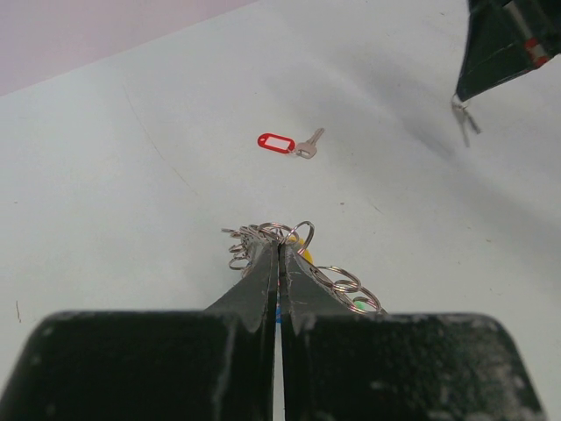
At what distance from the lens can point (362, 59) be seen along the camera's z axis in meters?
0.504

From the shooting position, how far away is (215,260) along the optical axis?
34.0 cm

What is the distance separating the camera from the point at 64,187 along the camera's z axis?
41.0 centimetres

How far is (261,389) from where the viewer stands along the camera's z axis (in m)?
0.065

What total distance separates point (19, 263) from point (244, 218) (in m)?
0.240

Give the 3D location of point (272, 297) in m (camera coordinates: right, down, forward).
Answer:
(-0.003, 0.022, 0.091)

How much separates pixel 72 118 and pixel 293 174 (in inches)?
13.19

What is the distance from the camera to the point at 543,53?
0.238 metres

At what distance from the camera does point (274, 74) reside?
0.499m

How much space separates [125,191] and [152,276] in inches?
4.80

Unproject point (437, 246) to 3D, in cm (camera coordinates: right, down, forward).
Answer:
(14.9, 3.2, 32.9)

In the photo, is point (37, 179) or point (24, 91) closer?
point (37, 179)

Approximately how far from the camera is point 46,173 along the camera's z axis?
42.6 cm

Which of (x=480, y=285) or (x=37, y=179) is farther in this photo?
(x=37, y=179)

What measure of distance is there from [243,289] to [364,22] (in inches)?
23.21

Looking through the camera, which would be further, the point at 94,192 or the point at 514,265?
the point at 94,192

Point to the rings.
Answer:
[264, 233]

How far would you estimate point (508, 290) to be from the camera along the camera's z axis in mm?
300
